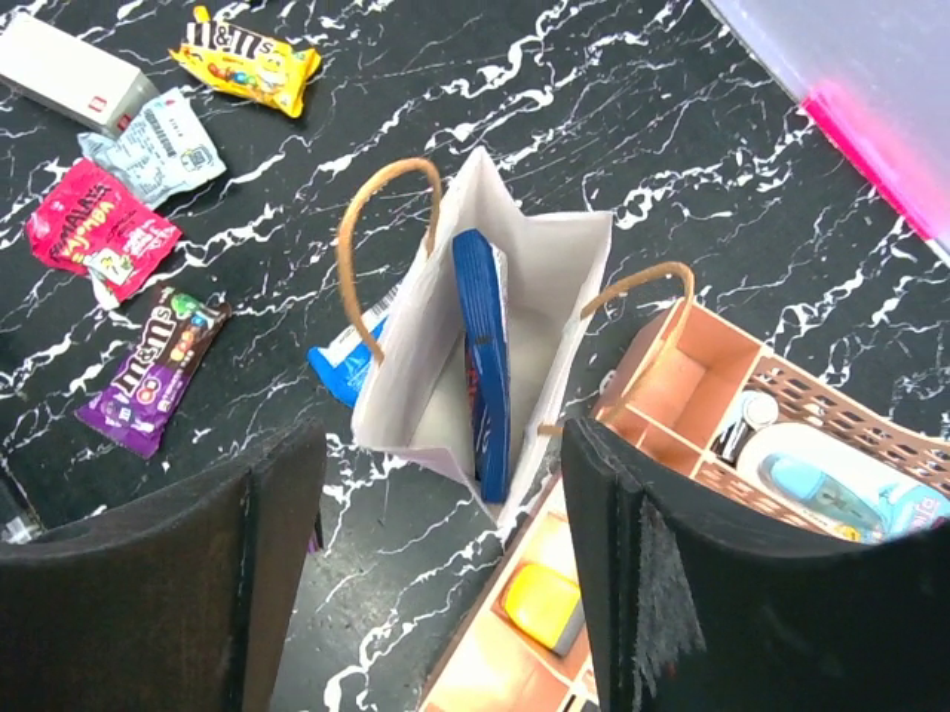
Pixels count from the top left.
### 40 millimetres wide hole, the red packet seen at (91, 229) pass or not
no

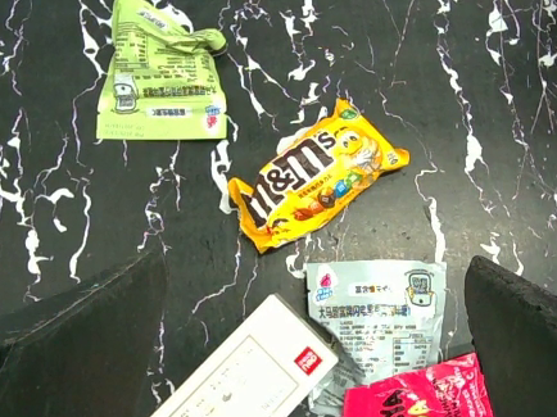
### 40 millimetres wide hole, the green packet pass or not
no

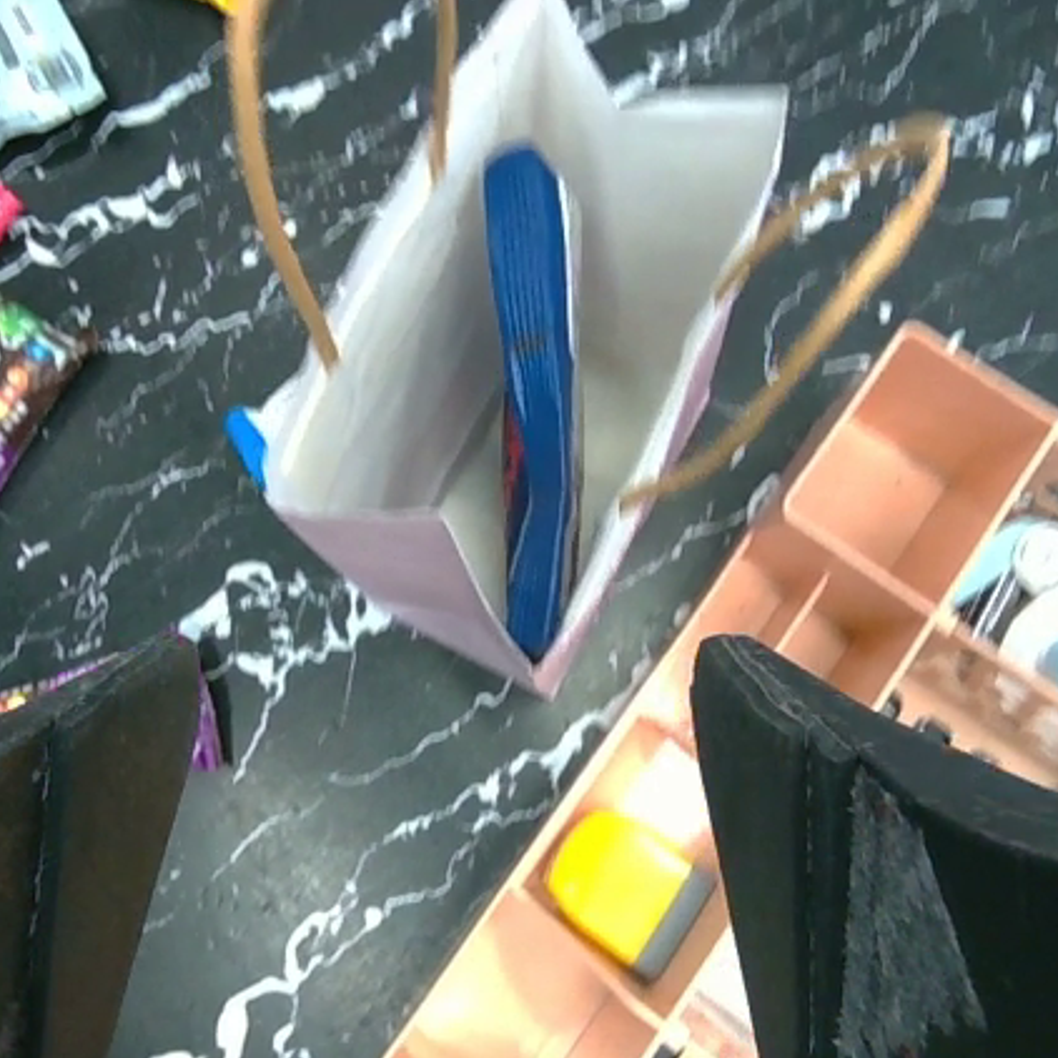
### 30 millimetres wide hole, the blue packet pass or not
yes

